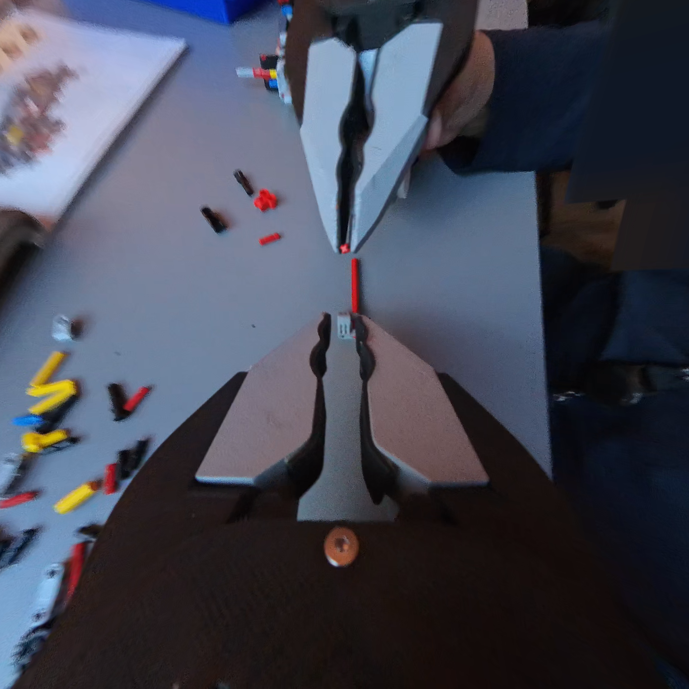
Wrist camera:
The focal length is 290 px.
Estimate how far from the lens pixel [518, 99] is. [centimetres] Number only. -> 21.9
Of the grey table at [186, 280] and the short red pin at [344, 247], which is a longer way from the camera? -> grey table
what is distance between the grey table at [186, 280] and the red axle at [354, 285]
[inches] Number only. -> 4.7
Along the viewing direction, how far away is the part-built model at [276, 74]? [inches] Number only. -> 10.6
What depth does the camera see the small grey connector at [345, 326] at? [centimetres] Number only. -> 18.5
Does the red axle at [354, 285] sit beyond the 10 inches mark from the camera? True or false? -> false
